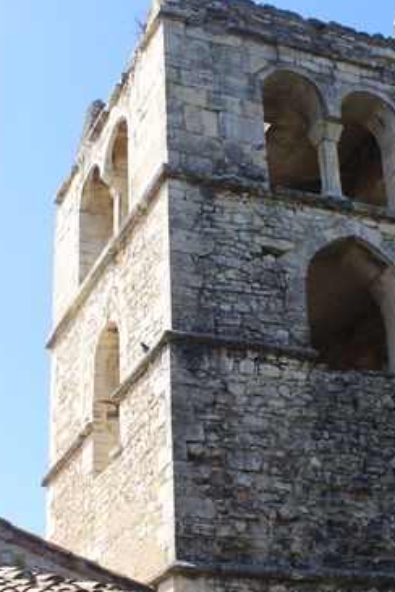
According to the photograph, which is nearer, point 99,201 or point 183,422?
point 183,422

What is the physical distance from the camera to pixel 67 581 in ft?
25.7

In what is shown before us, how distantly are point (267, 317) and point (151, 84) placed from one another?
10.6ft

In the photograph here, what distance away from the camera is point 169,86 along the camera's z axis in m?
12.9

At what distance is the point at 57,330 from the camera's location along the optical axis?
15561 millimetres

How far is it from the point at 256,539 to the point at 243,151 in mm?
4469

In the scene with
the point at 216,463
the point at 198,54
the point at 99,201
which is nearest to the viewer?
the point at 216,463

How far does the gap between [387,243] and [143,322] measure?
300 cm

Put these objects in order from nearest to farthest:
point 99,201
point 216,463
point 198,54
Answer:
1. point 216,463
2. point 198,54
3. point 99,201

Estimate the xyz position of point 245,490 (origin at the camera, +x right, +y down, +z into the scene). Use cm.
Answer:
(45, 185, 1087)

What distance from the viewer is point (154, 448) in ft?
36.8

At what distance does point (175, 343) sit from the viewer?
1128 cm

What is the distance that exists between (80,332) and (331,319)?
3.48 metres

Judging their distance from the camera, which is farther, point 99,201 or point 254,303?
point 99,201

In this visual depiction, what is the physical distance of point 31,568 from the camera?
8.77 m

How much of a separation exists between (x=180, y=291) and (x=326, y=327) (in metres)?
4.81

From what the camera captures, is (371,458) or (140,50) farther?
(140,50)

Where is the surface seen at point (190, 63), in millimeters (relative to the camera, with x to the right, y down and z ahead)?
(-78, -2592, 13223)

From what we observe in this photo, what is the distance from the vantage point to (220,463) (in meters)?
10.9

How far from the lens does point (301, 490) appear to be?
36.5 ft

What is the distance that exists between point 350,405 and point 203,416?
5.68 feet

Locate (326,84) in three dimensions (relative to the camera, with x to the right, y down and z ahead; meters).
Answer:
(1.54, -2.52, 14.05)

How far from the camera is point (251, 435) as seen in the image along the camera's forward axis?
1116 centimetres
